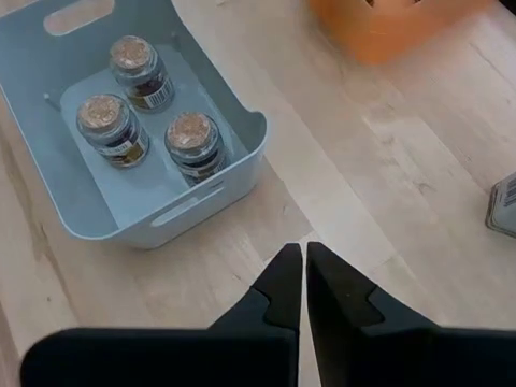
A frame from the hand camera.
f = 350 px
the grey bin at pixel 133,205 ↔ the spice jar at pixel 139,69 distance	4 inches
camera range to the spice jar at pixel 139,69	10 inches
